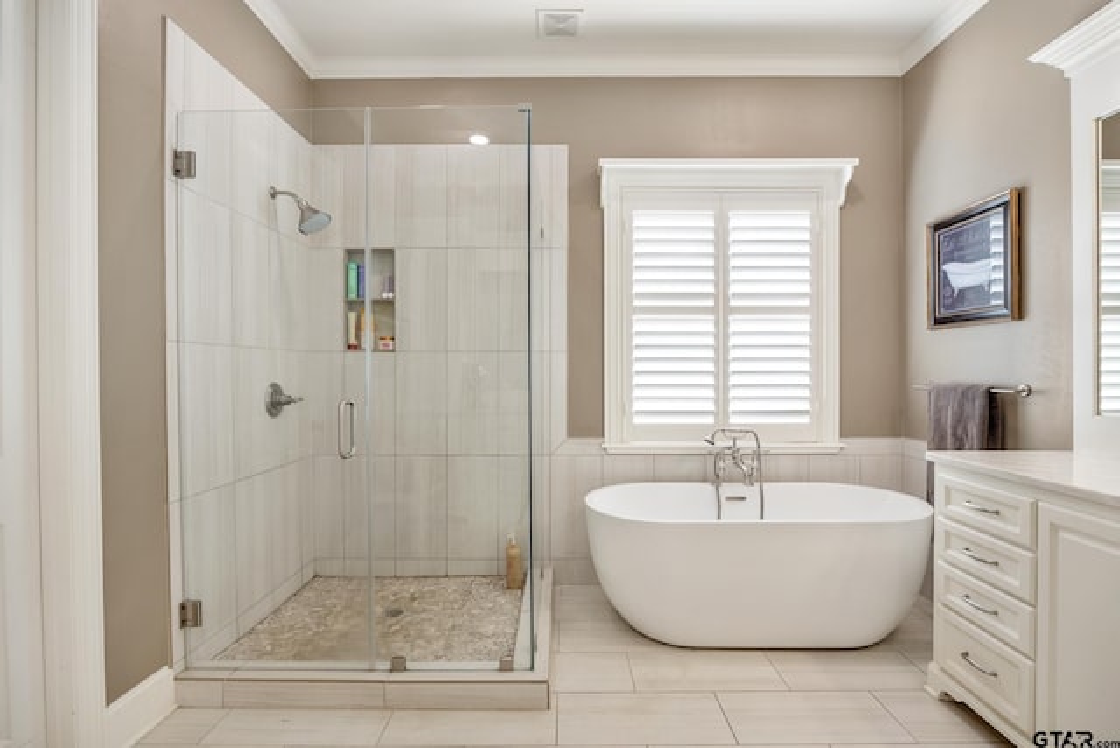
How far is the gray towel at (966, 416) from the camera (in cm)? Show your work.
Endpoints: (928, 416), (1004, 416)
Physical size ≈ 31.0 cm
Size in the image = 1004 - 928 = 76 px
Focal length ≈ 630 px
Depth = focal length · physical size / size in the image = 630 · 31.0 / 76 = 257.0 cm
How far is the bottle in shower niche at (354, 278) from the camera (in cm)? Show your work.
Endpoints: (354, 261), (354, 300)
Physical size ≈ 13.5 cm
Size in the image = 300 - 261 = 39 px
Depth = focal length · physical size / size in the image = 630 · 13.5 / 39 = 218.1 cm
